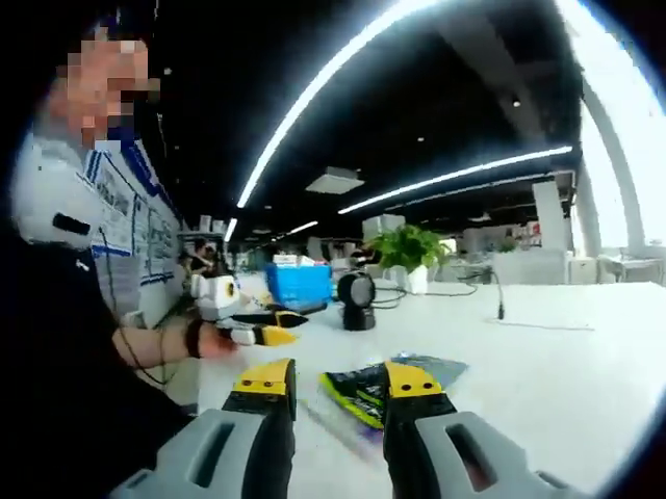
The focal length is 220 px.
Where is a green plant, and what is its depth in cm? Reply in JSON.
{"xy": [410, 246], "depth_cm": 90.6}
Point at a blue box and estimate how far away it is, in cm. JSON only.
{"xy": [295, 286], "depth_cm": 77.0}
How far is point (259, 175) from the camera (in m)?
3.65
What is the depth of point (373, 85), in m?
1.92
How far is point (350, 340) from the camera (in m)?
0.43
